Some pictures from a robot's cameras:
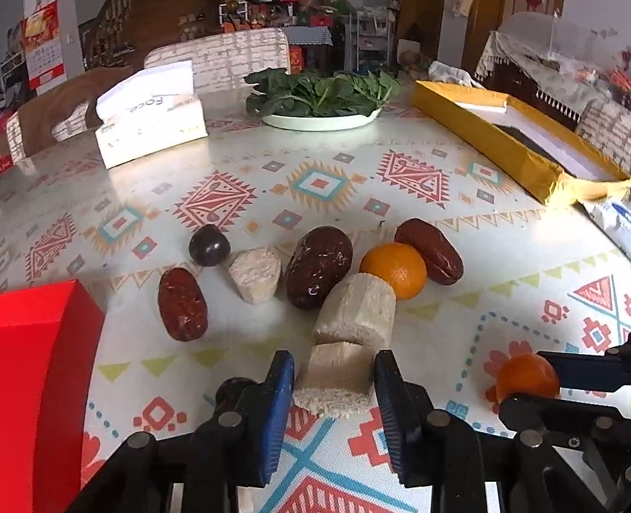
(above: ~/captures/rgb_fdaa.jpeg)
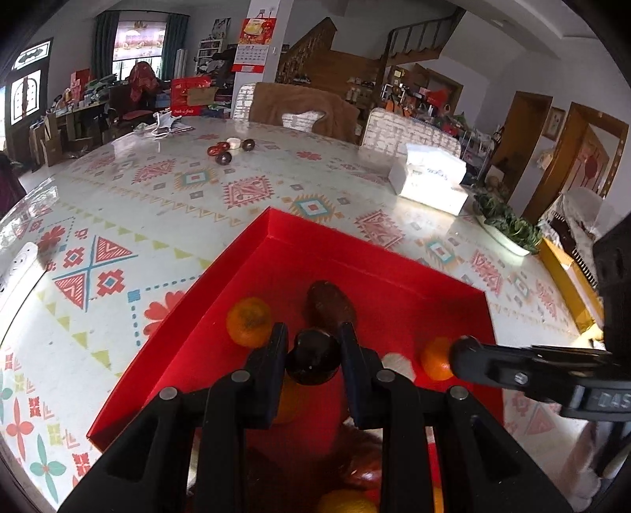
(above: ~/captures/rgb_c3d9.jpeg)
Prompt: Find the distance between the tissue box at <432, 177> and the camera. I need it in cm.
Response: 37.4 centimeters.

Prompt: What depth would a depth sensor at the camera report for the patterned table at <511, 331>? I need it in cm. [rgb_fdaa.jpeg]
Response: 15.5 centimeters.

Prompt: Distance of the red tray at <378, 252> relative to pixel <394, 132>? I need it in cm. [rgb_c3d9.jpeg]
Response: 78.0 centimeters.

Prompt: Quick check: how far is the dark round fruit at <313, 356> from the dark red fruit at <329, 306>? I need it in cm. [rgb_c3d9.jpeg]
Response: 6.5 centimeters.

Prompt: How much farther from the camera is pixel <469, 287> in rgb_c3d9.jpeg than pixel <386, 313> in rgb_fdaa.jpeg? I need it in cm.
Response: 7.1 centimeters.

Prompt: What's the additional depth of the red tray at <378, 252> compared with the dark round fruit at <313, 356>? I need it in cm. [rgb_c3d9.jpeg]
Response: 11.2 centimeters.

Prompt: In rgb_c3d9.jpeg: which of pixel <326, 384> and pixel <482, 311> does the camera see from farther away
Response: Pixel <482, 311>.

